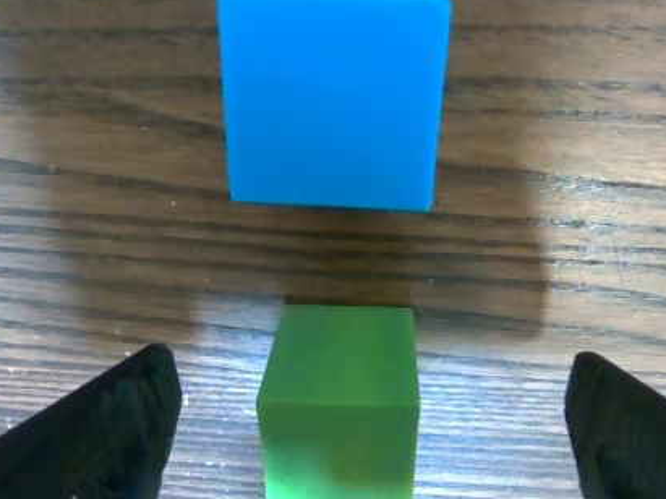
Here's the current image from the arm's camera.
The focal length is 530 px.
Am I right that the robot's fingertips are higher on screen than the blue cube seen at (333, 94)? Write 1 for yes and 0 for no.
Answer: 0
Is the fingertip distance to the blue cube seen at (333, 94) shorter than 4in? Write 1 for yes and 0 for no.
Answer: 1
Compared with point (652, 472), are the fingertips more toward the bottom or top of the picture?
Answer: top
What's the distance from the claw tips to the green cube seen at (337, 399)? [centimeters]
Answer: 1.7cm
